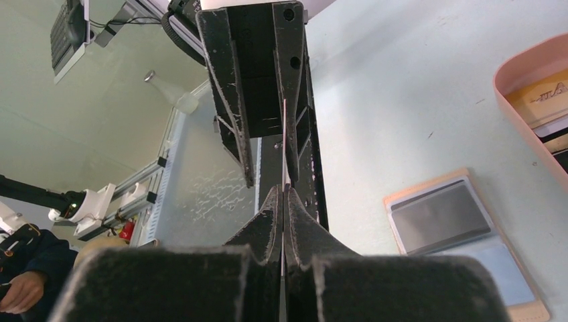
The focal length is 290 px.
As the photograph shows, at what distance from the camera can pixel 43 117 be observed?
1.335 metres

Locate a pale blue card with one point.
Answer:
(497,269)

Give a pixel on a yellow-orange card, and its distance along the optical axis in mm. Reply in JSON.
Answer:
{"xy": [544, 101], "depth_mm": 305}

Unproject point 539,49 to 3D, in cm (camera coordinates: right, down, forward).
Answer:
(27.5, -12.1, 31.1)

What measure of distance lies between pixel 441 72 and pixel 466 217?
232 mm

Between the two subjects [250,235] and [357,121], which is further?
[357,121]

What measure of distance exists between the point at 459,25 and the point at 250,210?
45.9 centimetres

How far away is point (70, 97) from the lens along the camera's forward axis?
4.369ft

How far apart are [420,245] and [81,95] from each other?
1566 millimetres

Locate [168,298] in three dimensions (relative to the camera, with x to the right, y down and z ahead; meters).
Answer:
(-0.012, 0.014, 0.030)

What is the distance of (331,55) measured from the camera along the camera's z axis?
61.5 centimetres

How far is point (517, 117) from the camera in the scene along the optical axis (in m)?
0.287

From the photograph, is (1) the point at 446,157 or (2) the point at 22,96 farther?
(2) the point at 22,96

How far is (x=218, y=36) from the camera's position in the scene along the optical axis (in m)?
0.193

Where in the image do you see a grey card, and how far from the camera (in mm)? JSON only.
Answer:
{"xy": [439, 217], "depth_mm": 312}

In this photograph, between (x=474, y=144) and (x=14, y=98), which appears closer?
(x=474, y=144)

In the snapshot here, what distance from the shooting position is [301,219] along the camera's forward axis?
102mm

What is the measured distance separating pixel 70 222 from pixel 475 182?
1108mm

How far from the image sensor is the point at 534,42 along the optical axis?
1.179 ft

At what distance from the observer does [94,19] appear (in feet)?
2.622
